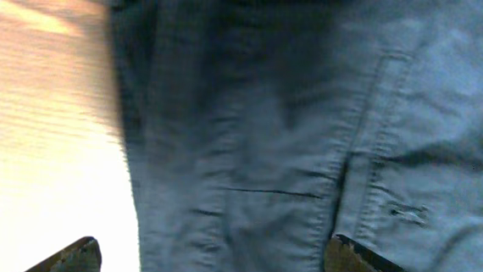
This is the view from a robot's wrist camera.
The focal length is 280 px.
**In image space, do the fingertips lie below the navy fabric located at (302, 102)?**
yes

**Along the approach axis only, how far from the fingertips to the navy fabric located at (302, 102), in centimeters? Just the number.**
7.6

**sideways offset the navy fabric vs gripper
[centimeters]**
right 4.9

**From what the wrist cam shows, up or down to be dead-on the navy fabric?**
up

